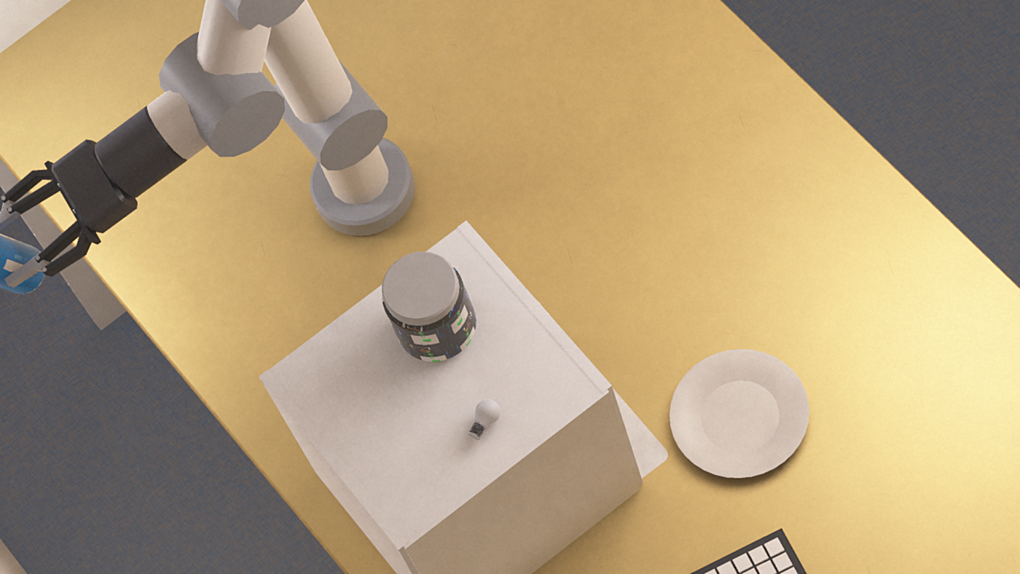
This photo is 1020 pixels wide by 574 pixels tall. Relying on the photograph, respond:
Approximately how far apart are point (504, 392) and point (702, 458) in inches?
12.30

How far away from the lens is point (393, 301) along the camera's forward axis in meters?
2.876

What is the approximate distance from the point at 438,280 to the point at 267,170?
1.892 feet

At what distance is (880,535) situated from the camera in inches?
121.16

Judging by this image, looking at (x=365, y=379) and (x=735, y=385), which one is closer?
(x=365, y=379)

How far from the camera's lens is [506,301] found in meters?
2.968

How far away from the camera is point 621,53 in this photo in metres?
3.387

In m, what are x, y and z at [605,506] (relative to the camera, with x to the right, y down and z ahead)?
(0.103, 0.239, 3.117)

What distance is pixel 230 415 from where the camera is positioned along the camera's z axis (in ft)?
10.709

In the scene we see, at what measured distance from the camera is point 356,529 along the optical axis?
10.427 feet

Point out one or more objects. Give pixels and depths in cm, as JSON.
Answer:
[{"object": "jar", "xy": [428, 307], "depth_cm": 286.7}]

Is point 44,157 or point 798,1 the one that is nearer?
point 44,157

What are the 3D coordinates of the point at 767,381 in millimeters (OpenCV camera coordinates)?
(285, 104, 3167)

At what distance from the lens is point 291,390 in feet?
9.725

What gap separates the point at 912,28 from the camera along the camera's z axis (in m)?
4.127

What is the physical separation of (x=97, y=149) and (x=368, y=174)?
0.414 meters

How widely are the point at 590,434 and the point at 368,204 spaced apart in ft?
1.649
